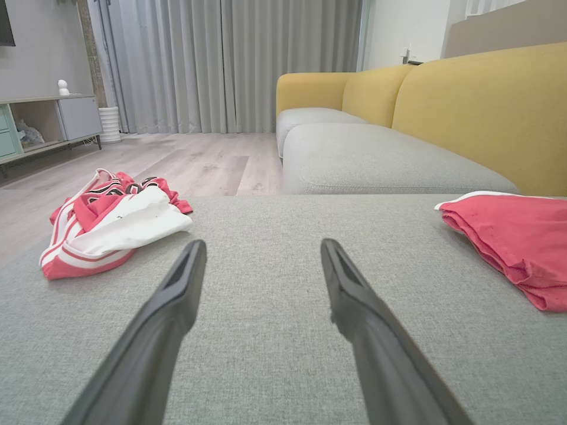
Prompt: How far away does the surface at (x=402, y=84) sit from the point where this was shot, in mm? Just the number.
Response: 1617

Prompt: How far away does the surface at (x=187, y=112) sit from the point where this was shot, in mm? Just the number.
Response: 3652

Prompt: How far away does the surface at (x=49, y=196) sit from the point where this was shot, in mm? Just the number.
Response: 1523

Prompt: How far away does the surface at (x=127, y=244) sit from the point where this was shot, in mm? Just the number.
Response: 286

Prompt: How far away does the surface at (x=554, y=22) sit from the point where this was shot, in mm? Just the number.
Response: 1061

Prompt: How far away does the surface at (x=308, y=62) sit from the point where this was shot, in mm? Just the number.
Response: 3539

